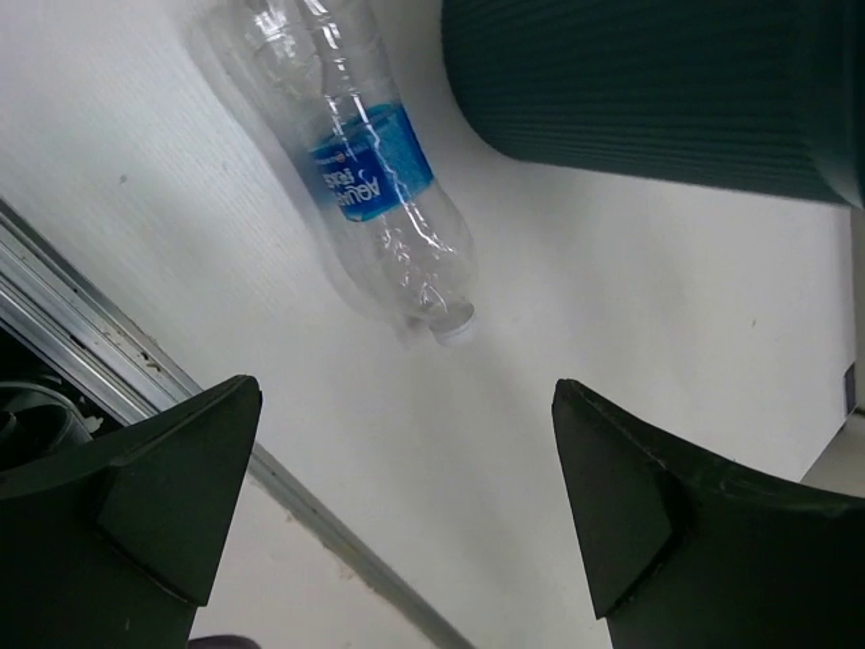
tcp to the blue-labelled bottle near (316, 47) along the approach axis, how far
17.9cm
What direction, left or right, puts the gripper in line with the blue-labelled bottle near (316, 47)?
Left
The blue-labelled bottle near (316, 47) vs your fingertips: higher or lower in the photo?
Higher
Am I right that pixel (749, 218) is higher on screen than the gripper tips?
Yes
